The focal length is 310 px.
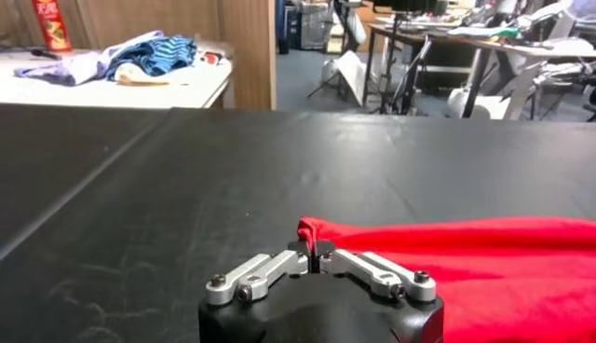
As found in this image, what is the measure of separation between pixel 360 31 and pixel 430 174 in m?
3.562

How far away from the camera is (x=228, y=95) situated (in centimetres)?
108.5

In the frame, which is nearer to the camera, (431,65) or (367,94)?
(367,94)

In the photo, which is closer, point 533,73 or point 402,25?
point 533,73

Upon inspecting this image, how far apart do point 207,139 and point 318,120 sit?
0.185m

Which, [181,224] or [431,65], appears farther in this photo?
[431,65]

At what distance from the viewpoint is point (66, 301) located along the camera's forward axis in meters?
0.204

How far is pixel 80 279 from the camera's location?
22.0 centimetres

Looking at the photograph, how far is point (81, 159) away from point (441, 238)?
0.410 metres

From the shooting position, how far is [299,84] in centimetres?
382.8

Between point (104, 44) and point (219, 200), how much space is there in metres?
1.195

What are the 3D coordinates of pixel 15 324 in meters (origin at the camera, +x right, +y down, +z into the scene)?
(-0.175, 0.094, 0.189)

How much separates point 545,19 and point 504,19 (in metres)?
0.364

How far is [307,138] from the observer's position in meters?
0.449

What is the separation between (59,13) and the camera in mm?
971

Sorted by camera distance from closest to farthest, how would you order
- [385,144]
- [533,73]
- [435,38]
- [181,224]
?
[181,224] < [385,144] < [533,73] < [435,38]

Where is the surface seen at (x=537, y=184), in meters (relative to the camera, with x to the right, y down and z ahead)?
(0.286, 0.013, 0.362)

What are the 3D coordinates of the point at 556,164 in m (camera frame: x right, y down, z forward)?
(0.345, -0.011, 0.406)

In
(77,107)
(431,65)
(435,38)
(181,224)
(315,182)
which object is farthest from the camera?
(431,65)

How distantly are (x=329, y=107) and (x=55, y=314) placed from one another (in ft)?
10.034

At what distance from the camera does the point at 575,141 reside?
1.558ft

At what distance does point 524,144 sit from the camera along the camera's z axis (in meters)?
0.458

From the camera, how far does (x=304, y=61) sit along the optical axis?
5055mm
